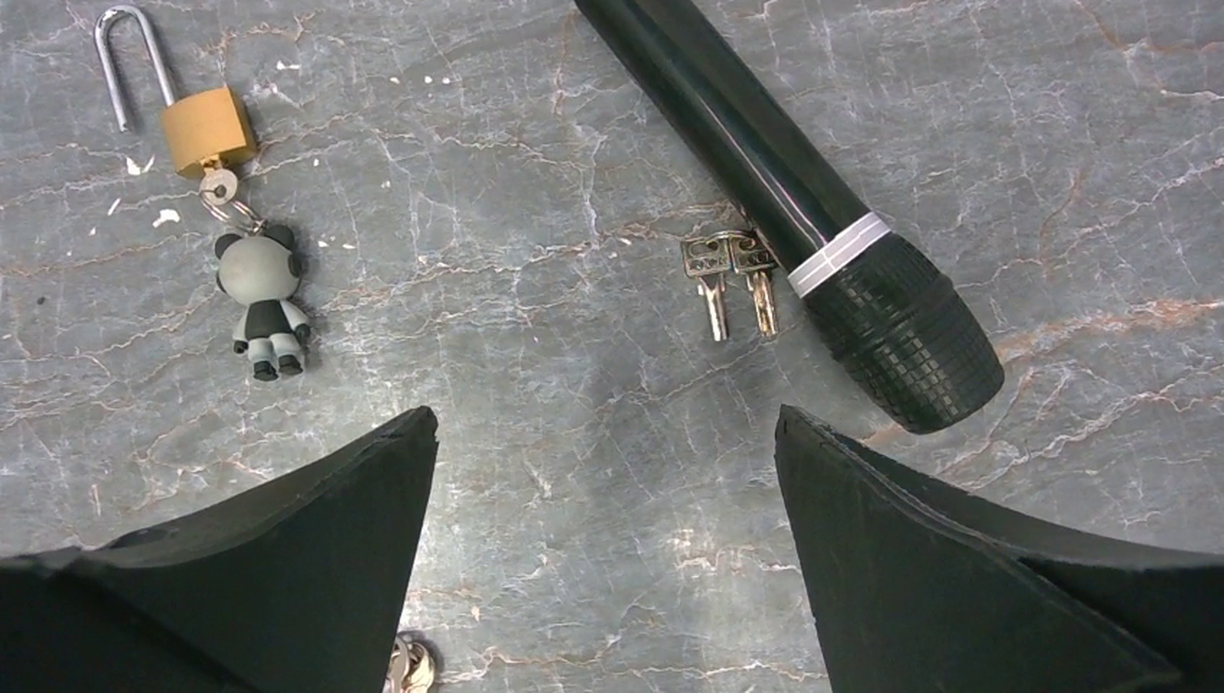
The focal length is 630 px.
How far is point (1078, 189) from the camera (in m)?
0.236
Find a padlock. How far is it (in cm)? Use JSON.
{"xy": [210, 136], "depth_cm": 23.6}
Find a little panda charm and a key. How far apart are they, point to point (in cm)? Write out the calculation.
Little panda charm: pixel (261, 263), depth: about 22.7 cm
Key: pixel (703, 251), depth: about 23.8 cm
Gap in the image plane: about 16.3 cm
Depth gap = 23.8 - 22.7 = 1.1 cm
Straight-line distance = sqrt(gap in the image plane^2 + depth gap^2) = sqrt(16.3^2 + 1.1^2) = 16.3 cm
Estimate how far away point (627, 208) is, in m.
0.241
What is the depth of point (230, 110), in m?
0.237
